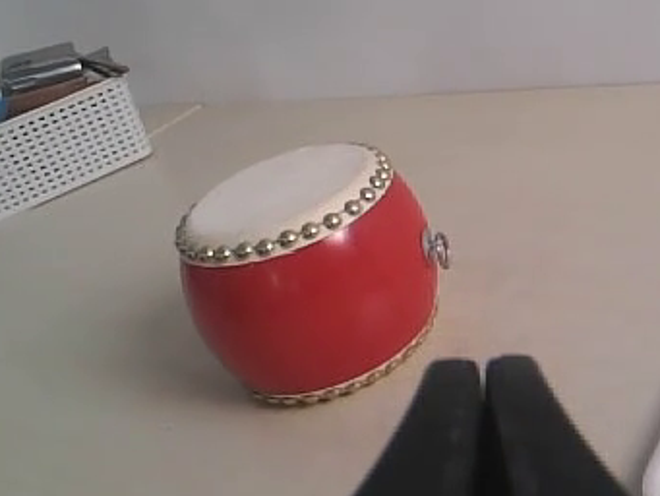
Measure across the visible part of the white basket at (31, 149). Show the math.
True size ≈ 9.2 cm
Edges: (18, 117), (51, 198)
Apparent size = √((51 − 18)² + (198 − 117)²) = 87 px
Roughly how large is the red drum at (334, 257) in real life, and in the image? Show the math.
True size ≈ 13.5 cm
Edges: (208, 342), (417, 202)
Apparent size = √((417 − 208)² + (342 − 202)²) = 252 px
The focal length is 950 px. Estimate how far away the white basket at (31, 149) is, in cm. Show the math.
Depth = focal length × true size / apparent size = 950 × 9.2 / 87 = 100.5 cm
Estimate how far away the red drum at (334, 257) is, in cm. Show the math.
Depth = focal length × true size / apparent size = 950 × 13.5 / 252 = 50.9 cm
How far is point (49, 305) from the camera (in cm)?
75.5
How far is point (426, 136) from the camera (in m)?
0.850
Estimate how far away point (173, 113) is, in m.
1.169
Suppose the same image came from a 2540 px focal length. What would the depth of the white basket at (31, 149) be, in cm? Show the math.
Depth = focal length × true size / apparent size = 2540 × 9.2 / 87 = 268.6 cm
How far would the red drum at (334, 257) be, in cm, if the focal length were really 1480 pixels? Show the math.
Depth = focal length × true size / apparent size = 1480 × 13.5 / 252 = 79.3 cm
